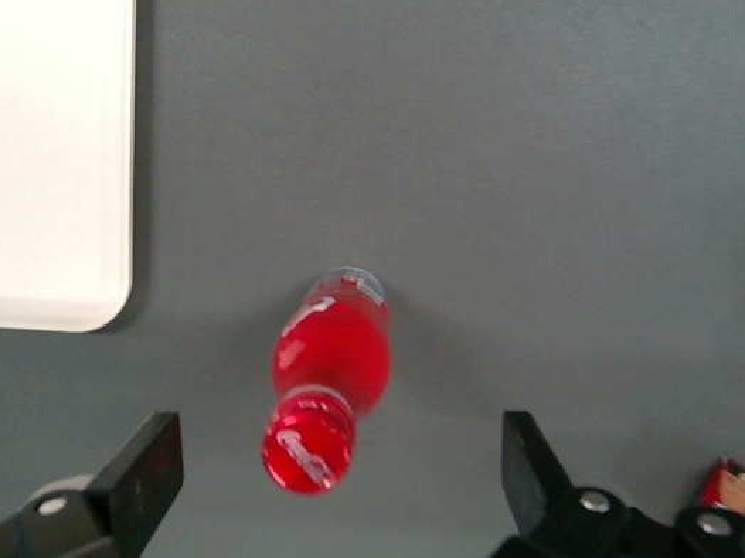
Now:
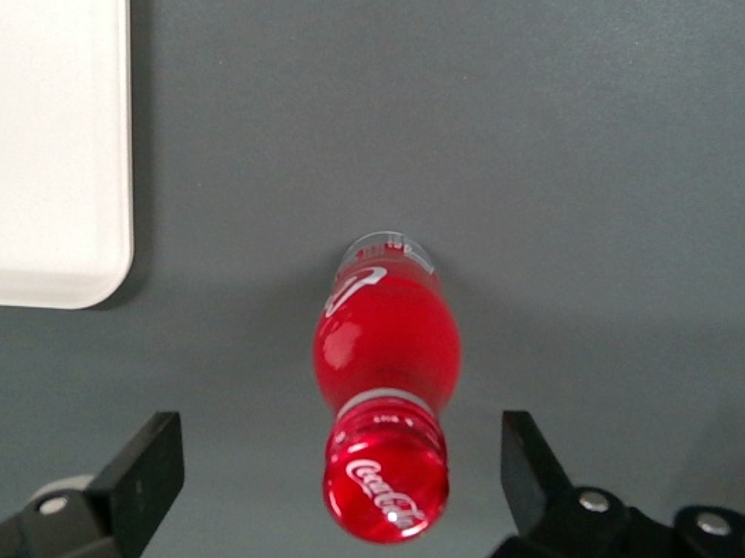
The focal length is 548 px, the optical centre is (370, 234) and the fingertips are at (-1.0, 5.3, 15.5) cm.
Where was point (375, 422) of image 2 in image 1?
[300, 406]
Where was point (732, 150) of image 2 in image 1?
[639, 200]
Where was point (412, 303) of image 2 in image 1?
[350, 326]
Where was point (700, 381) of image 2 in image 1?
[620, 398]
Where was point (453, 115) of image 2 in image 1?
[403, 169]
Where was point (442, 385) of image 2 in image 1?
[368, 389]
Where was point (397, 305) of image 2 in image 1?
[336, 327]
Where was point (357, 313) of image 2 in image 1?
[305, 332]
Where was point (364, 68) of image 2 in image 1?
[329, 131]
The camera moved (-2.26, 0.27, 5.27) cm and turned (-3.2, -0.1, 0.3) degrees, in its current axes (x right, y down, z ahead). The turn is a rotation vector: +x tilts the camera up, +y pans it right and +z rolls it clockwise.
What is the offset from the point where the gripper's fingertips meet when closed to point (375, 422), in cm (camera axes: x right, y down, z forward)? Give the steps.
Match in image 1: (300, 406)
Lens distortion: small
Corrected for the turn = (300, 406) rotated by (3.2, 0.1, -0.3) degrees = (303, 373)
Parallax in x = 303 − 375 = -72 px
Pixels from centre = 303 − 370 = -67 px
Depth = (focal length × move right − pixels from centre × move ahead) / parallax = (548 × (-2.26) − (-67) × 5.27) / (-72) = (-1238.48 − (-353.09)) / (-72) = -885.39 / (-72) = 12.3 cm
Right of the camera = (x − centre x) × depth / focal length = (375 − 370) × 12.3 / 548 = 0.1 cm
Down from the camera = (y − centre y) × depth / focal length = (422 − 234) × 12.3 / 548 = 4.2 cm
From the fingertips = (right, down, depth) − fingertips = (0.1, 4.2, 12.3) − (-1.0, 5.3, 15.5) = (1.1, -1.1, -3.2) cm
Is that point where the fingertips would close? maybe
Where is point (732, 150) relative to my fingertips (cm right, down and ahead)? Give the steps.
Match in image 1: (639, 200)
Lens distortion: small
Corrected for the turn = (639, 200) rotated by (3.2, 0.1, -0.3) degrees = (641, 168)
Parallax in x = 641 − 732 = -91 px
Pixels from centre = 641 − 370 = 271 px
Depth = (focal length × move right − pixels from centre × move ahead) / parallax = (548 × (-2.26) − 271 × 5.27) / (-91) = (-1238.48 − 1428.17) / (-91) = -2666.65 / (-91) = 29.3 cm
Right of the camera ≈ 19.6 cm
Down from the camera ≈ -4.5 cm
From the fingertips = (right, down, depth) − fingertips = (19.6, -4.5, 29.3) − (-1.0, 5.3, 15.5) = (20.6, -9.8, 13.8) cm
Is that point where the fingertips would close? no
